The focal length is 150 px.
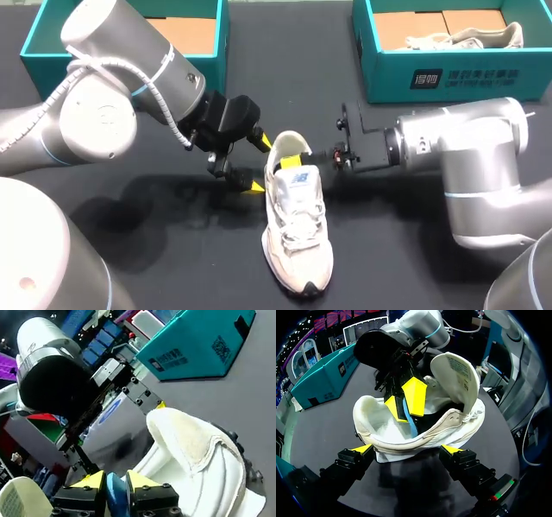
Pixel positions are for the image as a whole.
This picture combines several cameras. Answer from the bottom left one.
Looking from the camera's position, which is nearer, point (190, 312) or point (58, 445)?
point (58, 445)

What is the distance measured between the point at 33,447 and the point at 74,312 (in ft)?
21.061

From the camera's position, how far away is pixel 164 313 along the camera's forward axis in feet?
22.392

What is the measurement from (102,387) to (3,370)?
8.516 metres

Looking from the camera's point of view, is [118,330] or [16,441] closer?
[16,441]

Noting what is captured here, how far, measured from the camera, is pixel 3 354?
14.956 ft

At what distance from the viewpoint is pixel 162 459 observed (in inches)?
4.68

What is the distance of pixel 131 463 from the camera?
323mm

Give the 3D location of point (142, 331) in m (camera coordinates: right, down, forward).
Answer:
(0.360, -4.244, 7.181)

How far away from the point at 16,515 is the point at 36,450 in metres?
5.506

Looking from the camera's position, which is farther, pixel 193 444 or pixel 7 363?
pixel 7 363

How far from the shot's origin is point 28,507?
80mm

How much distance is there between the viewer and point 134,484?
0.091m

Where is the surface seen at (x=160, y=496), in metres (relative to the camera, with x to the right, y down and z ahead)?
(0.014, 0.047, 0.076)

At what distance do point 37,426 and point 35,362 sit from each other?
18.549 feet

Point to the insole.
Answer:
[116,504]

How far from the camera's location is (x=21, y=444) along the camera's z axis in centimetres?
415.7

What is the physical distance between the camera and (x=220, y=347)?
250mm
